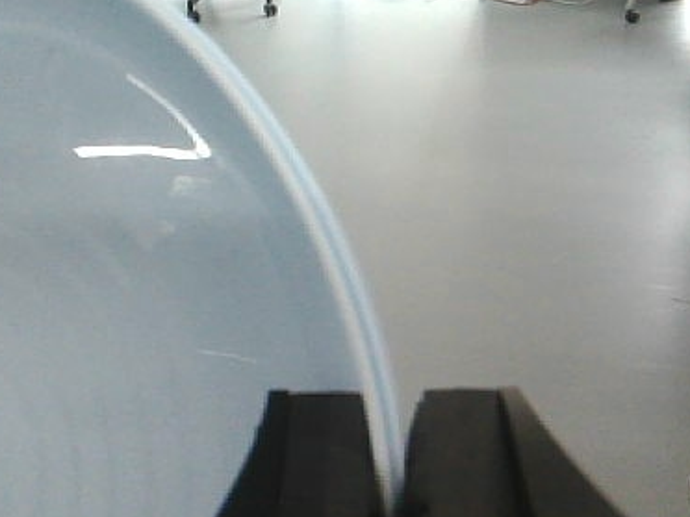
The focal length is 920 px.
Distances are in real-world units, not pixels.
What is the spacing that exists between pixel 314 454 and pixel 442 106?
3.07 meters

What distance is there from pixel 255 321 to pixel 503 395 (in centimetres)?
5.2

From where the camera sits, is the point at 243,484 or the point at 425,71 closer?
the point at 243,484

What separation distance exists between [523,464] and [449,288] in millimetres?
1985

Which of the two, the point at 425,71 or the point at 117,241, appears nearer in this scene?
the point at 117,241

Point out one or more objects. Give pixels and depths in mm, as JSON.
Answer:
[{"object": "pale bluish-white glossy plate", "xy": [38, 349], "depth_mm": 168}]

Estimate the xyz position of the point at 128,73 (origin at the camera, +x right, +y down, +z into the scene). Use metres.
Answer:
(-0.034, -0.029, 0.145)

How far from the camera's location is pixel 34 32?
15.1 cm

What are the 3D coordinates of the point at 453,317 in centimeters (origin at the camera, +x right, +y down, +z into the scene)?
(23.0, 12.6, 195.3)

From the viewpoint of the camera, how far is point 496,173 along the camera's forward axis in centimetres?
259.8

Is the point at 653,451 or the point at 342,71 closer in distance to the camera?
the point at 653,451

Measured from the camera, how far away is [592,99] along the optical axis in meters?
3.12

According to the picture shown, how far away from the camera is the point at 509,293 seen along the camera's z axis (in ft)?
6.66

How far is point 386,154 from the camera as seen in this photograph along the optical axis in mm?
2750

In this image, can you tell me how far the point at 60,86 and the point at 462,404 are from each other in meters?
0.09

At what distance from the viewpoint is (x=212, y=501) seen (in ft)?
0.50

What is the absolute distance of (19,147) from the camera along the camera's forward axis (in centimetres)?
16.3

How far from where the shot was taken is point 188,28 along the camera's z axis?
13.3cm
